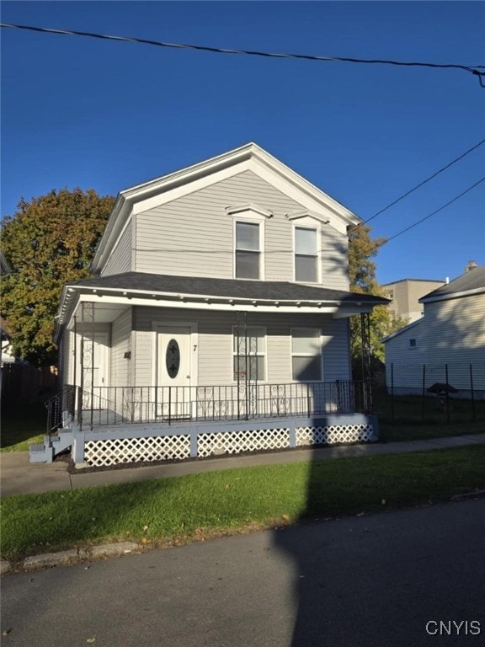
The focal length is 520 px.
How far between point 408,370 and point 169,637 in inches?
1018

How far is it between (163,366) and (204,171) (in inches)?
200

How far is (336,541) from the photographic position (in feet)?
18.3

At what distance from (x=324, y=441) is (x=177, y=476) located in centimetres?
458

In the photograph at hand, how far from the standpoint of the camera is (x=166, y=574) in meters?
4.82

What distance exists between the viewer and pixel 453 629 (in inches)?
143

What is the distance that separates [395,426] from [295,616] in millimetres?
11401

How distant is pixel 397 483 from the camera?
7793mm

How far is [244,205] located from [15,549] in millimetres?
10277

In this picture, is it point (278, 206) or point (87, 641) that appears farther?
point (278, 206)

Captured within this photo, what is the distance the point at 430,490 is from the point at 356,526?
1.94 meters

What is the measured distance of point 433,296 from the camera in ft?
85.6

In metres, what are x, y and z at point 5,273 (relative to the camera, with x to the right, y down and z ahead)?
(-7.99, -1.69, 17.48)

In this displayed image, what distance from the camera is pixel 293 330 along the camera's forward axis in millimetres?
13594

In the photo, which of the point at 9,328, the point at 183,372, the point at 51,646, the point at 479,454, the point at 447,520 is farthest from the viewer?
the point at 9,328

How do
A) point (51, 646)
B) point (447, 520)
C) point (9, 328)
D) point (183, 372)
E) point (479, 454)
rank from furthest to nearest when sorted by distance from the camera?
point (9, 328) → point (183, 372) → point (479, 454) → point (447, 520) → point (51, 646)

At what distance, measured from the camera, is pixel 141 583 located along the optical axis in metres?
4.60

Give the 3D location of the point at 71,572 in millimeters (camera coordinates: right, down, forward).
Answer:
(-1626, 2361, 4922)

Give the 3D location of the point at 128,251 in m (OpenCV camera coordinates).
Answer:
(-2.87, -1.81, 13.07)

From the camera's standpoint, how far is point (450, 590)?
14.0 ft

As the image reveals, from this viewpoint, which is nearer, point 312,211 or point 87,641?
point 87,641

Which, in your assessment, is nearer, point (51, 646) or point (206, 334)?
point (51, 646)

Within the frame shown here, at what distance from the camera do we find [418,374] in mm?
27047
